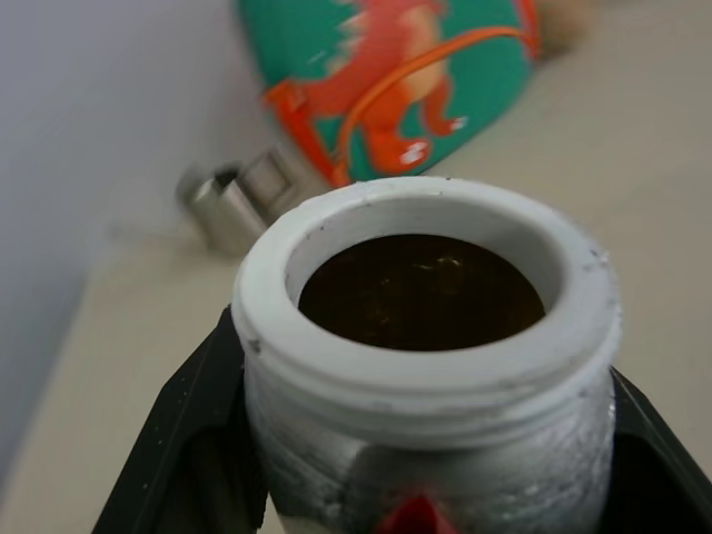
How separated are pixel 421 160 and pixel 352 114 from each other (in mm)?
79

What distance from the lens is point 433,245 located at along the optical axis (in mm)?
73

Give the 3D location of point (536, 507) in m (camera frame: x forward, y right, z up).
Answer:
(0.057, 0.024, -0.032)

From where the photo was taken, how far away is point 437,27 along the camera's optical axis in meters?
0.345

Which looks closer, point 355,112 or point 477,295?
point 477,295

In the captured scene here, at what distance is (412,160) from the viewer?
1.274 ft

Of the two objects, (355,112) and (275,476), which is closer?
(275,476)

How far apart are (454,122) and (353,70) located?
10.5 cm

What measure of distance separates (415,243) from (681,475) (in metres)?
0.049

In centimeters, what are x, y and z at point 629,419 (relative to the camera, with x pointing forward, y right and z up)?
(6.3, 3.9, -2.2)

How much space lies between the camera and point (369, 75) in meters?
0.342

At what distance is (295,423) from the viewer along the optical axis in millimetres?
59

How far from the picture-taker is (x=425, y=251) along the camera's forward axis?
0.242 feet

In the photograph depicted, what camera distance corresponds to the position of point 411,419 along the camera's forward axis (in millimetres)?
56

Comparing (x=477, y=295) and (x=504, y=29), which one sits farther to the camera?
(x=504, y=29)

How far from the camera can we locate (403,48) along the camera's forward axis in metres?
0.342
